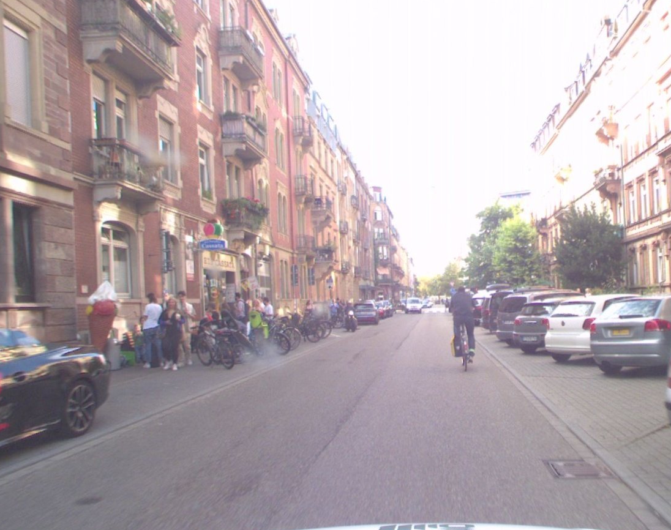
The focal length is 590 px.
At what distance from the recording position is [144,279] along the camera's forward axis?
1770cm

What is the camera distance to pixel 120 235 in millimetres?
17594

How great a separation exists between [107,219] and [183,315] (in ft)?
12.0

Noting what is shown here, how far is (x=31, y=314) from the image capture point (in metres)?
12.8

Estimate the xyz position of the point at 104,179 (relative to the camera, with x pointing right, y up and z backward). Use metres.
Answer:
(-5.38, 1.98, -15.41)

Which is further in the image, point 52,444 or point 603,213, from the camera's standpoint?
point 603,213

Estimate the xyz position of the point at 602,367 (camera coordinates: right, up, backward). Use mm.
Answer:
(4969, -1869, -10285)

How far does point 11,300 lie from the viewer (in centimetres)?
1230

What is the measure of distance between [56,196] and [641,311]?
12110mm

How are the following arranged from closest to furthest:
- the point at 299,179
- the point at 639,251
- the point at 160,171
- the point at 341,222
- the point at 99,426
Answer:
the point at 99,426 → the point at 160,171 → the point at 639,251 → the point at 299,179 → the point at 341,222

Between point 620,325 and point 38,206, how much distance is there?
1171cm

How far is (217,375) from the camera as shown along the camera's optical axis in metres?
12.9

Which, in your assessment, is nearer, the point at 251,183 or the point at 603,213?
the point at 251,183

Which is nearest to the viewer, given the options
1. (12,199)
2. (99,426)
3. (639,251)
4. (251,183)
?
(99,426)

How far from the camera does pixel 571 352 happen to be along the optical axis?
40.1ft

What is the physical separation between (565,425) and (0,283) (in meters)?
10.6

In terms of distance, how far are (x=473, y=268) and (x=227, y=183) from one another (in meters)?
45.1

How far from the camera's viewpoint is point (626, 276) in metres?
34.1

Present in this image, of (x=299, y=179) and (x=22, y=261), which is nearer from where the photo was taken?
(x=22, y=261)

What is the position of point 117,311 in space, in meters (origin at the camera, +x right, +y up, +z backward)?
(-4.77, -1.09, -14.26)

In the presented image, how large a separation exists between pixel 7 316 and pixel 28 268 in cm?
155

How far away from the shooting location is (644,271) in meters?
31.5

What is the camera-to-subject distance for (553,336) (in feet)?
40.5
